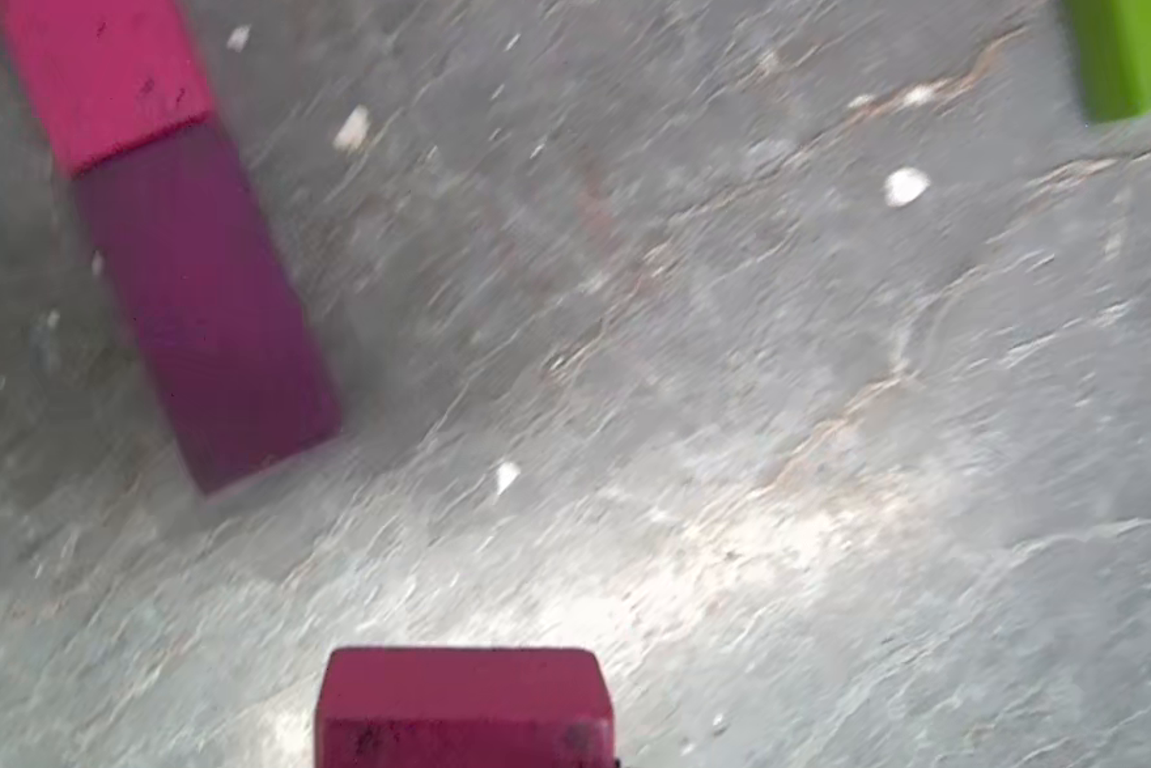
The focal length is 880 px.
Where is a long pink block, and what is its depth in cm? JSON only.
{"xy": [463, 747], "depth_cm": 8.4}
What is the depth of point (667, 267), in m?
0.180
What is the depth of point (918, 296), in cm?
18.3
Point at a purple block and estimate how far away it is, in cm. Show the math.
Position in the image: (168, 207)
Opposite edges: (135, 336), (285, 273)
Size in the image = √((285 − 135)² + (336 − 273)²) = 163 px
Actual size ≈ 3.0 cm
Distance = focal length × actual size ÷ size in the image = 880 × 3.0 ÷ 163 = 16.2 cm
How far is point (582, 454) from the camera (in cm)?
18.2
